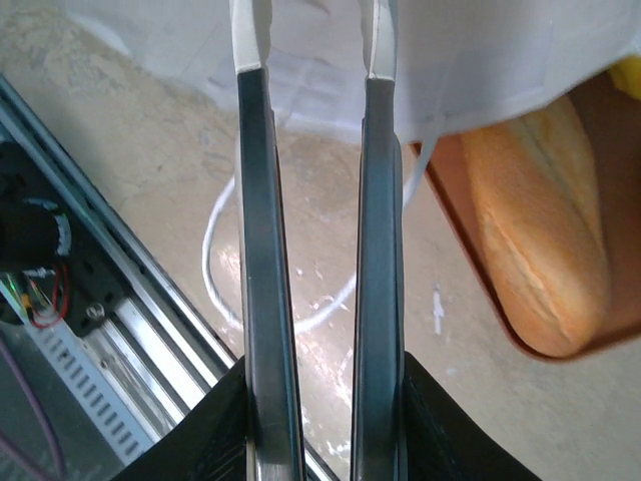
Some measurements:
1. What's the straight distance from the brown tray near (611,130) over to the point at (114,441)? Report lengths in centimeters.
47.7 centimeters
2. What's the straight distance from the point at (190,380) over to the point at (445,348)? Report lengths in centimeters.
21.7 centimeters
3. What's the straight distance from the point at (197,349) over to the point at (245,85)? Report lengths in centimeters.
29.5 centimeters
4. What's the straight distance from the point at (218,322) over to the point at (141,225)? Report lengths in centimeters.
11.2 centimeters
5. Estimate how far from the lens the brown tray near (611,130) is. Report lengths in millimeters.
264 millimeters
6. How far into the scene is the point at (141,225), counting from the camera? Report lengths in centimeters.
35.1 centimeters
